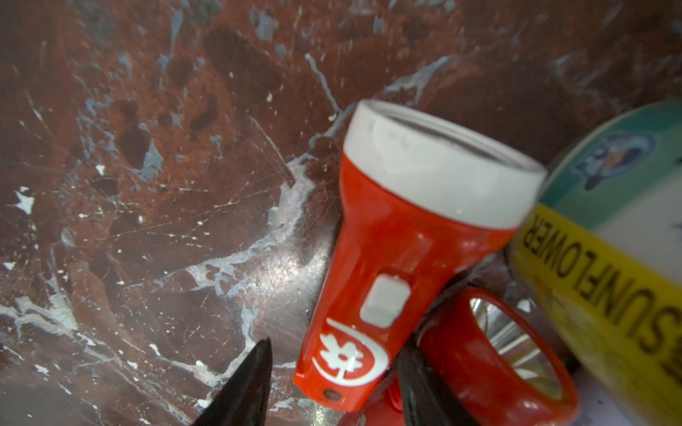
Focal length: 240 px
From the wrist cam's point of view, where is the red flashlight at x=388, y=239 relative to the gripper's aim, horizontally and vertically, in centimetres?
About 1.3 centimeters to the right and 5.7 centimeters up.
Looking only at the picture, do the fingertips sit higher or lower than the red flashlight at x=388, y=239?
In the picture, the fingertips appear lower than the red flashlight at x=388, y=239.
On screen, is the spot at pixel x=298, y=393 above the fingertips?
No.
